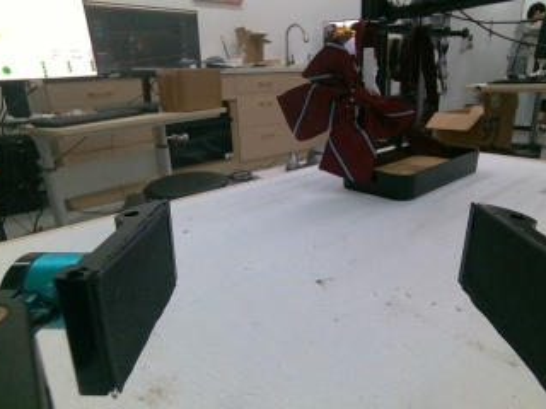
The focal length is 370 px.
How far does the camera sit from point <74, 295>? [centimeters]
About 6.3 centimeters.

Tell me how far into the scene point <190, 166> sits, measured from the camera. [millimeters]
Approximately 2855 millimeters.

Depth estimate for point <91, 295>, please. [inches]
Maybe 2.5 inches.

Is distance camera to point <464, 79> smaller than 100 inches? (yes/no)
no

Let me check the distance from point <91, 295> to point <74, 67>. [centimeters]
About 180.2 centimeters.

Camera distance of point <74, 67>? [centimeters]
Roughly 156.4 centimeters from the viewpoint.

